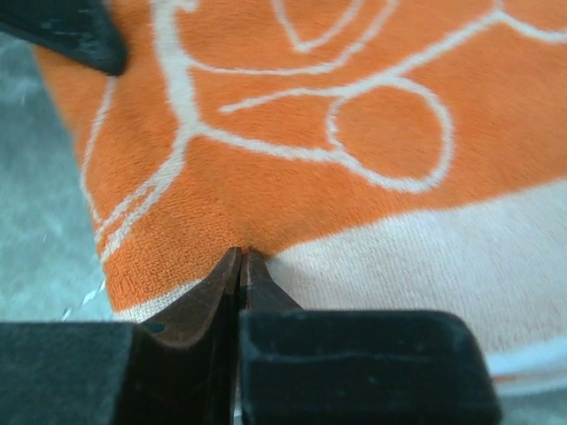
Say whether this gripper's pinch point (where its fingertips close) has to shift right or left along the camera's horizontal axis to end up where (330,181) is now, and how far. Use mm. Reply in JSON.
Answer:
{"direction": "right", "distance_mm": 32}

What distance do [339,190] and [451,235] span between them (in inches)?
1.57

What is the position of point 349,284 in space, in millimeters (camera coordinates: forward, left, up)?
(133, -22, -25)

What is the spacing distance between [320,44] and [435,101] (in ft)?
0.16

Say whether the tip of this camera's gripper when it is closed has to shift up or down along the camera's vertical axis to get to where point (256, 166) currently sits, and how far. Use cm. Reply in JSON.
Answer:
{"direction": "up", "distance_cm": 3.5}

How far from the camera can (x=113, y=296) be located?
0.14m

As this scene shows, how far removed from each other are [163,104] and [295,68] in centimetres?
5.4

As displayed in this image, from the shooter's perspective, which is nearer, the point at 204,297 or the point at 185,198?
the point at 204,297

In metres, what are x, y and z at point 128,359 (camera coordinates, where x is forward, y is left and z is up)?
(0.033, 0.014, -0.013)

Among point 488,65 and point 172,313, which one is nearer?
point 172,313

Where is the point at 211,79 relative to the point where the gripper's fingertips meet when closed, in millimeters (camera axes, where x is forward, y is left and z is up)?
(4, 14, 72)

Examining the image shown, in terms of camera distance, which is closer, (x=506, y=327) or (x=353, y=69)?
(x=506, y=327)

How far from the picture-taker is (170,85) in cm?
15.3

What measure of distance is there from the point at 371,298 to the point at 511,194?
58 mm

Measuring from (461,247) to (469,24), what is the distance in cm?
8.1

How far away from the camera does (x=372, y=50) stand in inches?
5.79

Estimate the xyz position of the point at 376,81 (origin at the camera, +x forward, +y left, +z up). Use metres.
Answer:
(0.145, -0.035, 0.049)

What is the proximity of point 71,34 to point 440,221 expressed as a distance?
15.6cm

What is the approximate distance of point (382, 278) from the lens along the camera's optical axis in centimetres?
13.2

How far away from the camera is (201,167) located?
0.14m

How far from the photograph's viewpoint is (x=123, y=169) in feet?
0.48

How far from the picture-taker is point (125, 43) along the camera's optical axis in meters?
0.16

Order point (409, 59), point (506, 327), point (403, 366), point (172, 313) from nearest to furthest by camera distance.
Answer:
point (403, 366)
point (172, 313)
point (506, 327)
point (409, 59)

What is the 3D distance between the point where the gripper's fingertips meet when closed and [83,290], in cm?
7.7

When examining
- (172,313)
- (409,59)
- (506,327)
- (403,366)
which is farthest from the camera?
(409,59)

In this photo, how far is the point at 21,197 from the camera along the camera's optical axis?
0.580ft

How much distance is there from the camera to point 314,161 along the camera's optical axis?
5.54 inches
